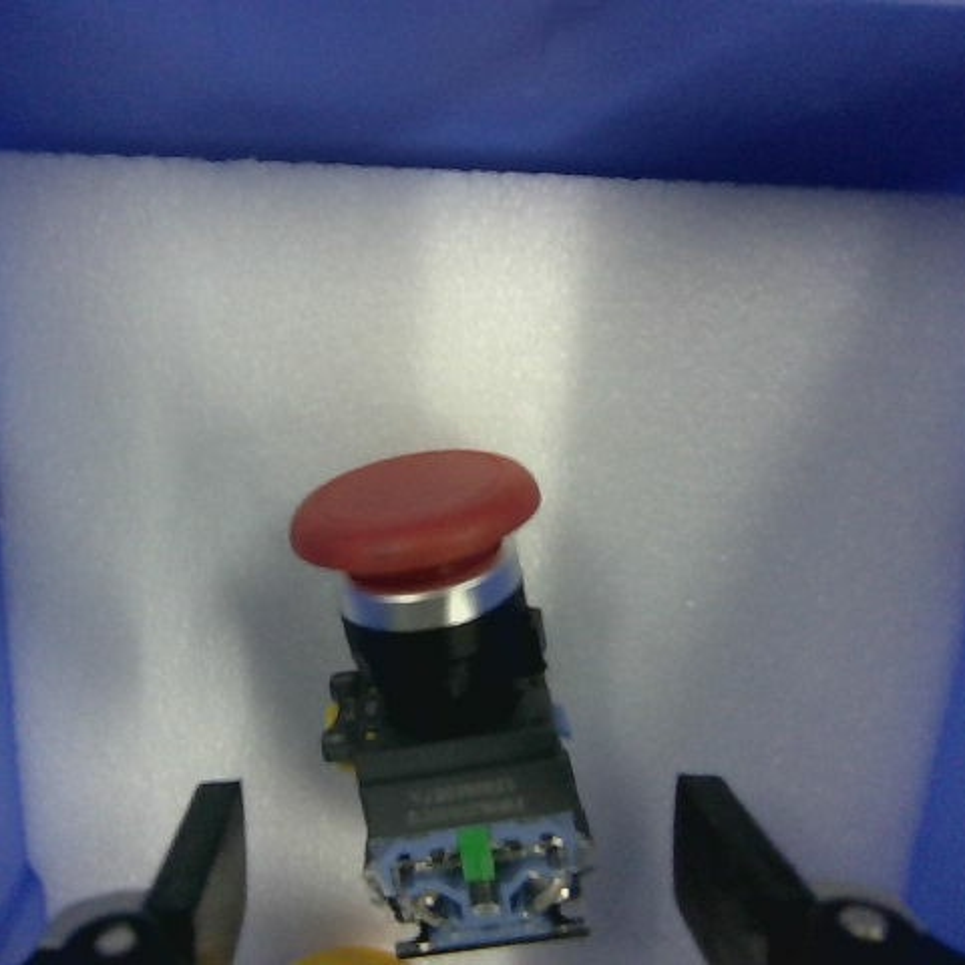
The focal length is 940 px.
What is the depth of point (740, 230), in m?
0.16
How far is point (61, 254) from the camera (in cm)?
15.7
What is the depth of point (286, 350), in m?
0.16
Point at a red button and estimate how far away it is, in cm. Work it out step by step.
Location: (417, 521)
Opposite edges: (291, 539), (538, 504)
Apparent size = √((538 - 291)² + (539 - 504)²) = 249 px
Actual size ≈ 3.9 cm
Distance from the camera = focal length · actual size / apparent size = 940 · 3.9 / 249 = 14.7 cm
